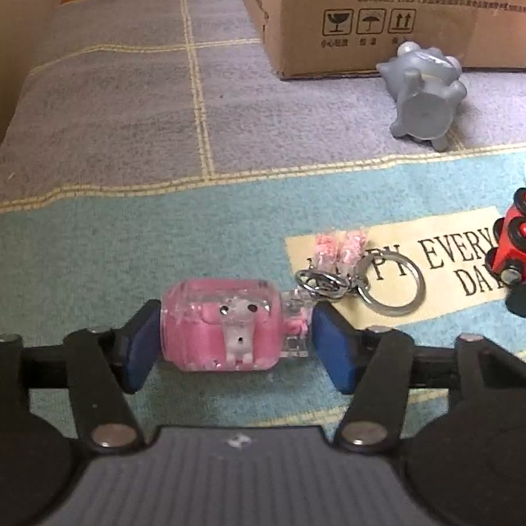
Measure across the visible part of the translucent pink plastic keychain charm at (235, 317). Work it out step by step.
Real span ≈ 3.1 cm
Edges: (235, 279), (235, 370)
Span in pixels = 370 - 279 = 91 px
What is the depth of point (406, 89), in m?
0.217
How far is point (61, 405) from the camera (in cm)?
13.8
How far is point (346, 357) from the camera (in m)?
0.102
